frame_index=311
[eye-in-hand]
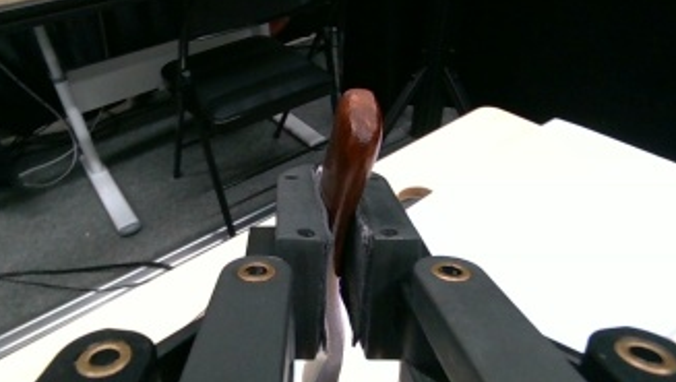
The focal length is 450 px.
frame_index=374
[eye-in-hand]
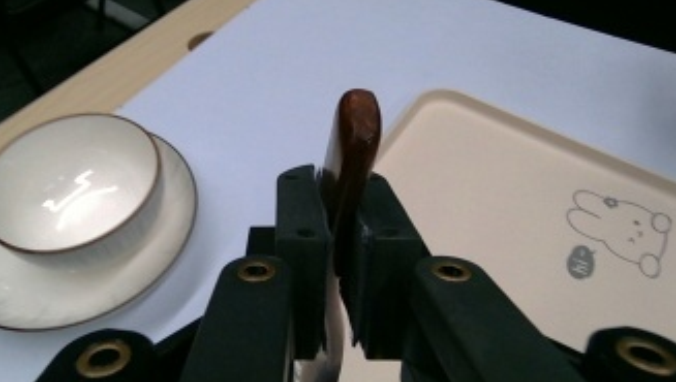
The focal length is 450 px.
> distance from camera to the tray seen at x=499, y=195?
approximately 0.39 m
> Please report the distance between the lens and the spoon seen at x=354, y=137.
approximately 0.09 m
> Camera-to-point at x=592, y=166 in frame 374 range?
approximately 0.42 m
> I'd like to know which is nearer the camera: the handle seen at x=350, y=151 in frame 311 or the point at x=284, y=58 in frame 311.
the handle seen at x=350, y=151 in frame 311
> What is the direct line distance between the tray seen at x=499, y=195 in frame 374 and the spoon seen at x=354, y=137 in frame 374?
approximately 0.33 m
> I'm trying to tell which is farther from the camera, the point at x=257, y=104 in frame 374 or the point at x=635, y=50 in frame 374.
the point at x=635, y=50 in frame 374
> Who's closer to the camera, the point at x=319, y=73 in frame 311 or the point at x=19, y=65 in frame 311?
the point at x=319, y=73 in frame 311
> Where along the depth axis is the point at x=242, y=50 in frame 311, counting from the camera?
approximately 1.37 m
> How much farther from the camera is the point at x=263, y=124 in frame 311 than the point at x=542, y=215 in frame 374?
1.43 m
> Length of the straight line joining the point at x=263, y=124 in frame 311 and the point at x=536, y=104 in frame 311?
approximately 1.00 m
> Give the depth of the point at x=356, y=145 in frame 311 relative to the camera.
approximately 0.09 m
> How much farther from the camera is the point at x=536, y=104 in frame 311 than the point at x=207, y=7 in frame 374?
0.68 m
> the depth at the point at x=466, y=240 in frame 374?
approximately 0.36 m
